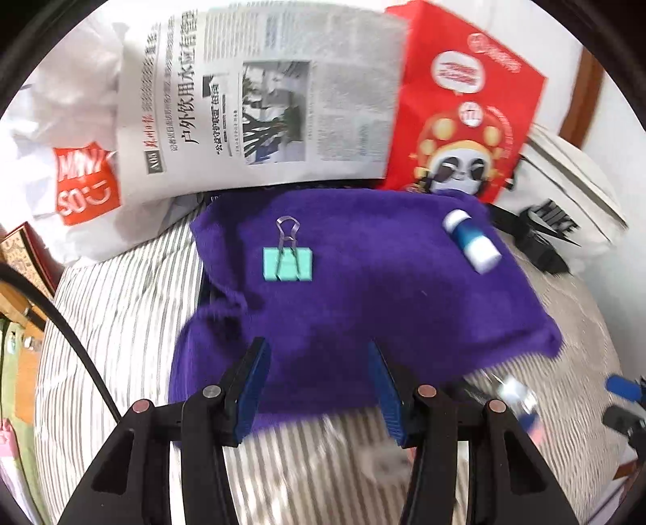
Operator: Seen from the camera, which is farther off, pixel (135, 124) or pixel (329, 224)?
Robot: The farther one is pixel (329, 224).
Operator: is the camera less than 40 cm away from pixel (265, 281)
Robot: Yes
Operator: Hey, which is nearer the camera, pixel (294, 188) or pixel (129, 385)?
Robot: Pixel (129, 385) is closer.
